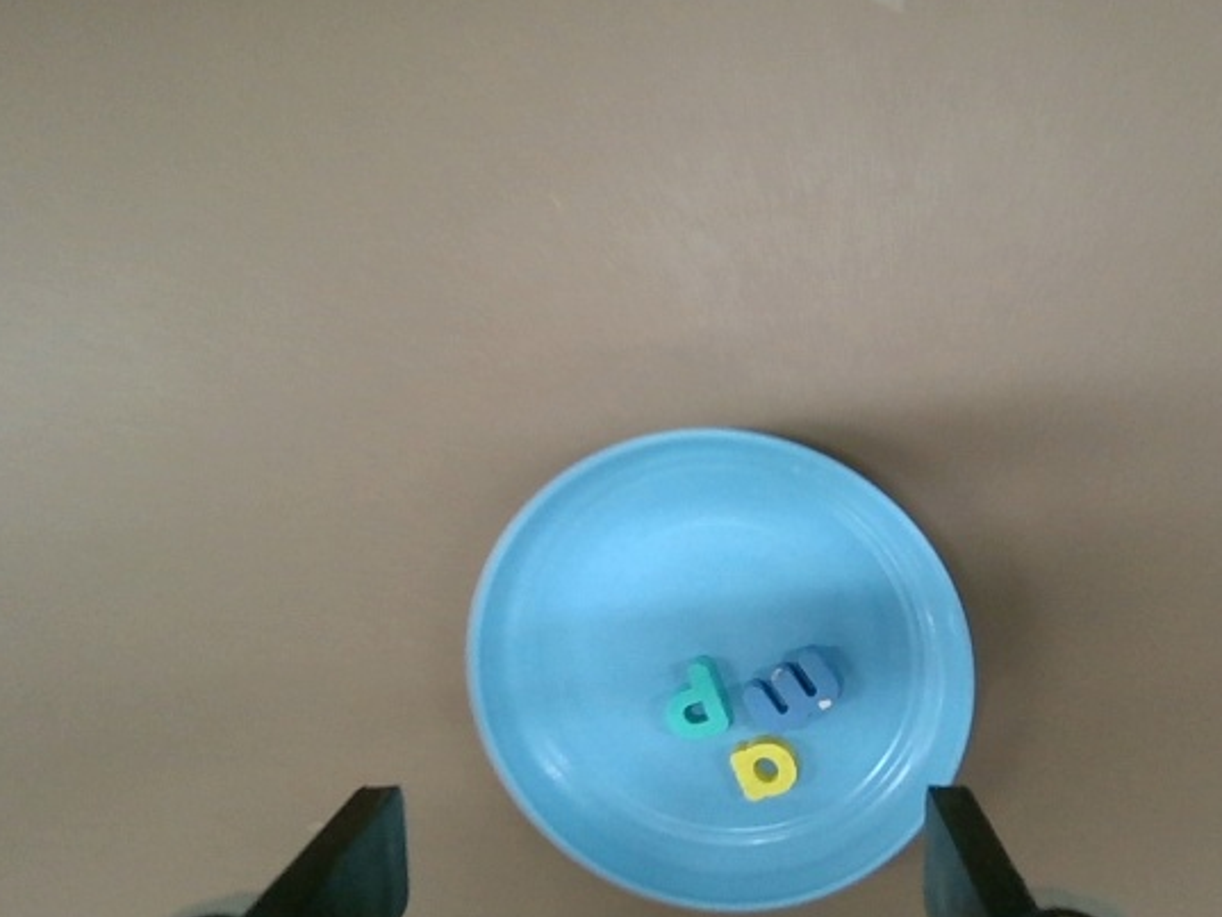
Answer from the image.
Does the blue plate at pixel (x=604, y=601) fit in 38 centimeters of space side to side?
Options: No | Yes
Yes
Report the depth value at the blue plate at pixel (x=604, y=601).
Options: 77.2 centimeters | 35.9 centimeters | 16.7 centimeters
35.9 centimeters
